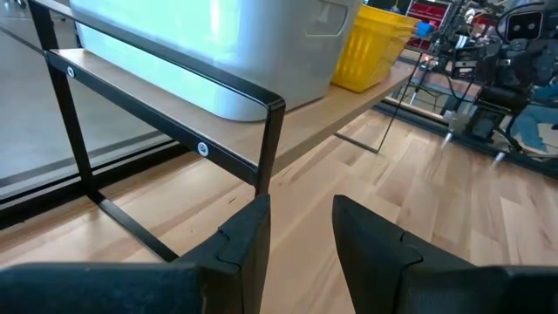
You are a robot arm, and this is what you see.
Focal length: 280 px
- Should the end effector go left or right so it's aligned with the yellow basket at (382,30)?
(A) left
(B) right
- B
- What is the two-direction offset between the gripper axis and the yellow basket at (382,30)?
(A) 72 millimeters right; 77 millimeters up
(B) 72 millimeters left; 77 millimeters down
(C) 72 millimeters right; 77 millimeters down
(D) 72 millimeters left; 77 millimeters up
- A
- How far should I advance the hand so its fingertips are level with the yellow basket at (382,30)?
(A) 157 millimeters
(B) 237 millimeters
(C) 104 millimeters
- A
